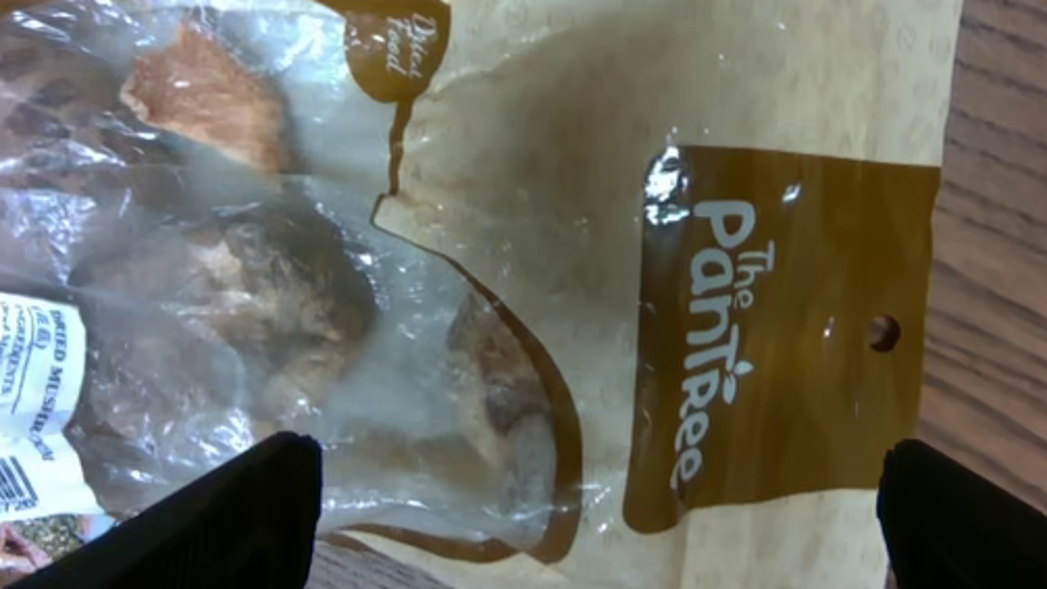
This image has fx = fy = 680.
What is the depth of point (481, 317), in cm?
13.2
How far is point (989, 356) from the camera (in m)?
0.14
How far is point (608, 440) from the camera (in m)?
0.13
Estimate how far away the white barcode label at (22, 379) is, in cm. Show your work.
Real size ~ 4.4 cm
Edge pixels: (22, 296), (22, 519)
Size in pixels = 519 - 296 = 223 px
Depth = focal length * real size / size in pixels = 680 * 4.4 / 223 = 13.4 cm
